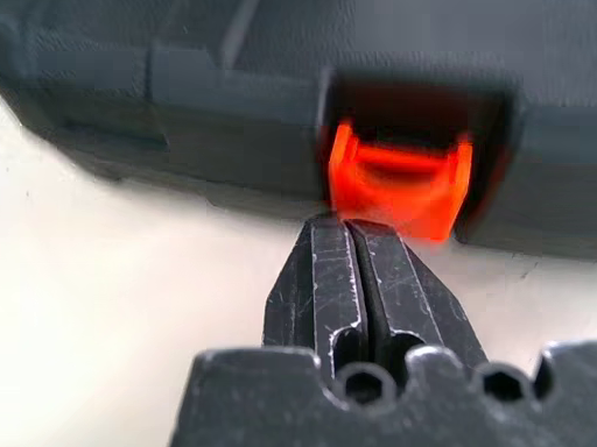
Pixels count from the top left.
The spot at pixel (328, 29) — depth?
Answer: ~99 millimeters
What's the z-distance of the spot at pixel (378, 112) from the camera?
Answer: ~98 millimeters
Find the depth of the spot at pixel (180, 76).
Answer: ~100 millimeters
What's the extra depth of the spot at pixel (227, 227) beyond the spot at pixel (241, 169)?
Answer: ~37 millimeters
